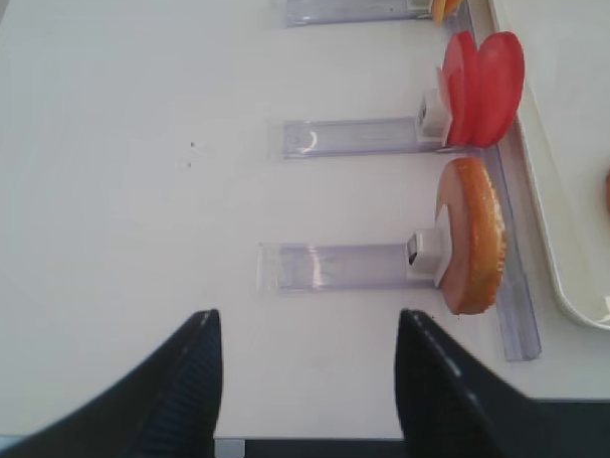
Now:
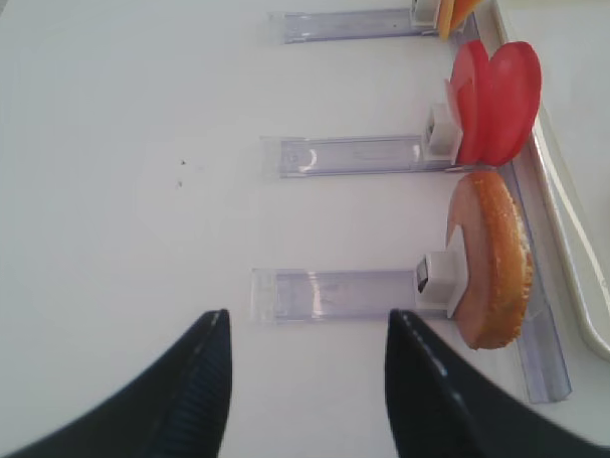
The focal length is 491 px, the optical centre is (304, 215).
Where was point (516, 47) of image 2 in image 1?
[502, 38]
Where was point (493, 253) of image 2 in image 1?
[473, 231]
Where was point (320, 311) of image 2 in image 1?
[319, 282]
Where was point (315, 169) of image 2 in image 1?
[315, 150]
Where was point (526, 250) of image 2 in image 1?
[501, 229]
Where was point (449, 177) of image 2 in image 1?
[440, 158]
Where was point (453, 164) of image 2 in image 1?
[444, 145]
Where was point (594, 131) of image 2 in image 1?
[576, 113]
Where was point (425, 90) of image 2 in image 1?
[419, 73]
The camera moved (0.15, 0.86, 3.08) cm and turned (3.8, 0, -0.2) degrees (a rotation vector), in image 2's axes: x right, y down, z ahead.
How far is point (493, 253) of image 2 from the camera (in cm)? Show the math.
Same point in image 1: (473, 231)
Lens distortion: small
With the camera's turn undone = (473, 231) rotated by (-3.8, 0, 0.2) degrees = (474, 264)
Shift in x = 474 - 493 = -19 px
Pixels from centre = 474 - 304 = 170 px
Depth = (focal length · move right - pixels from centre · move ahead) / shift = (491 · 0.15 - 170 · 3.08) / (-19) = (73.65 - 523.6) / (-19) = -449.95 / (-19) = 23.7 cm
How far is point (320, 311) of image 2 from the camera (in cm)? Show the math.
Same point in image 1: (319, 282)
Lens distortion: small
With the camera's turn undone = (319, 282) rotated by (-3.8, 0, 0.2) degrees = (319, 316)
Shift in y = 316 - 311 = 5 px, too small to triangulate
Depth by eye ≈ 31.8 cm
